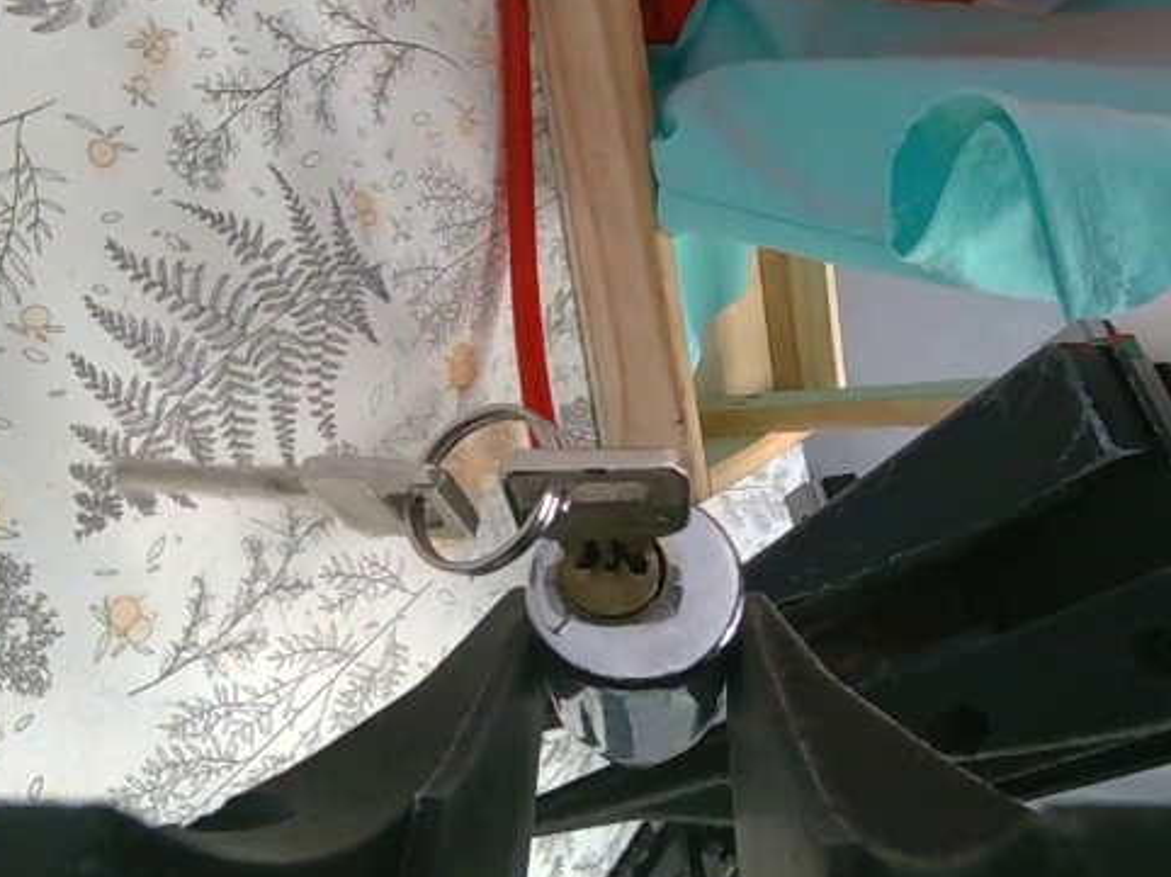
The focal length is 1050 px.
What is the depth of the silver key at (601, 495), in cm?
11.4
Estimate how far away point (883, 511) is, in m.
0.178
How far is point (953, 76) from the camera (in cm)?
42.2
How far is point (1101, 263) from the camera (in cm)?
28.3
